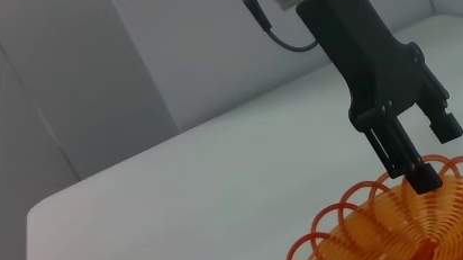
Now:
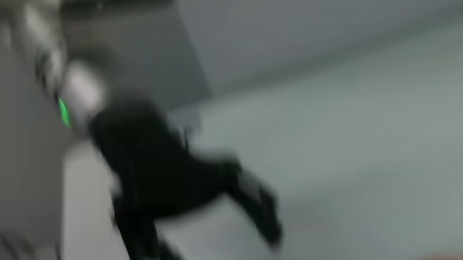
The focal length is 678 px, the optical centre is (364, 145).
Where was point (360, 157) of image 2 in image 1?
[334, 152]
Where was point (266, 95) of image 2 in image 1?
[235, 123]
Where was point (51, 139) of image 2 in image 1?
[18, 212]
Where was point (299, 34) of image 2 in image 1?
[263, 63]
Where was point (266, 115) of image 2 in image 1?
[236, 138]
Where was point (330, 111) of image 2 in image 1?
[301, 123]
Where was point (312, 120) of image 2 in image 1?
[283, 134]
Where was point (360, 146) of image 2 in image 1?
[333, 144]
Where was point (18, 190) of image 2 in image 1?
out of view
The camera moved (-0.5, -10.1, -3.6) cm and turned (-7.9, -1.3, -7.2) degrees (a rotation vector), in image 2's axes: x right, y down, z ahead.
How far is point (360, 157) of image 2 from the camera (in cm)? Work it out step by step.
In image 1: (334, 152)
Lens distortion: small
Corrected for the turn = (334, 152) rotated by (7.9, 1.3, 7.2) degrees = (354, 55)
Shift in y = 55 - 157 = -102 px
Pixels from centre = 55 - 145 = -90 px
Depth = (focal length × move down - pixels from centre × move ahead) / shift = (678 × (-10.1) - (-90) × (-3.6)) / (-102) = (-6847.8 - 324) / (-102) = -7171.8 / (-102) = 70.3 cm
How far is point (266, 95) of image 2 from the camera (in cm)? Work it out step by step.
In image 1: (235, 123)
Lens distortion: small
Corrected for the turn = (235, 123) rotated by (7.9, 1.3, 7.2) degrees = (259, 14)
Shift in y = 14 - 95 = -81 px
Pixels from centre = 14 - 145 = -131 px
Depth = (focal length × move down - pixels from centre × move ahead) / shift = (678 × (-10.1) - (-131) × (-3.6)) / (-81) = (-6847.8 - 471.6) / (-81) = -7319.4 / (-81) = 90.4 cm
